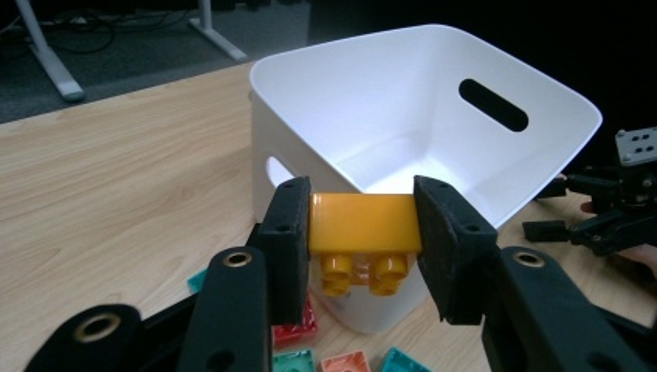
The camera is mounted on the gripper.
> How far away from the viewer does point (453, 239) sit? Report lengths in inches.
about 2.9 in
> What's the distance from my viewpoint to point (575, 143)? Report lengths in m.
about 0.270 m
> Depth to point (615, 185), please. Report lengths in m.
about 0.349 m
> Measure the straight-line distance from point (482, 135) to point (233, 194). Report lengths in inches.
about 10.8 in
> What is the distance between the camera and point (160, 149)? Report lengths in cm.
about 35.2 cm
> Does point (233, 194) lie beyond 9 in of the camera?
yes
